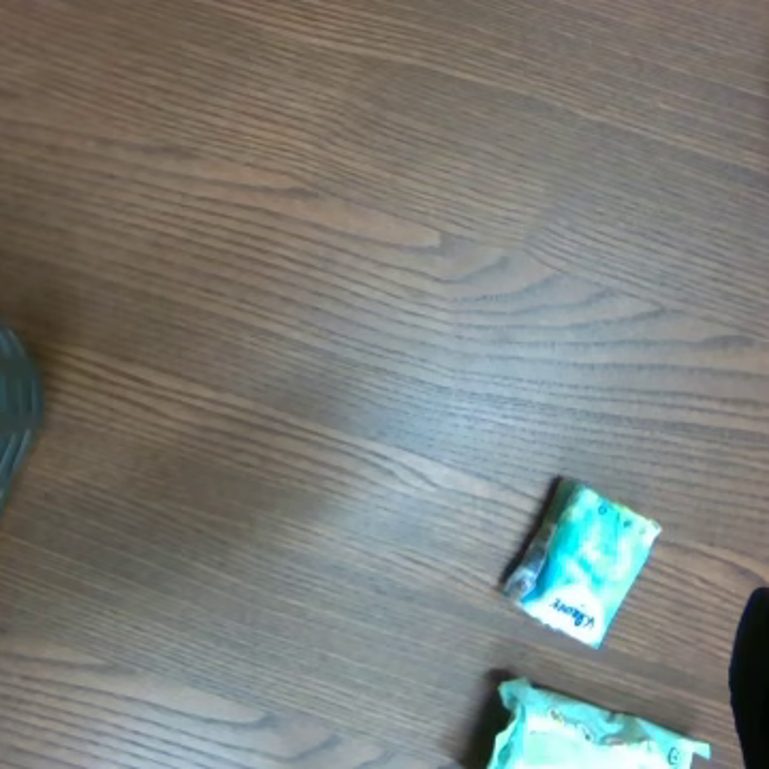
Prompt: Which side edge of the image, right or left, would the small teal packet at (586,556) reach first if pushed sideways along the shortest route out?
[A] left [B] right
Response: B

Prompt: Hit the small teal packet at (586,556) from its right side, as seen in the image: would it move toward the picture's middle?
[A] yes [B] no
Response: A

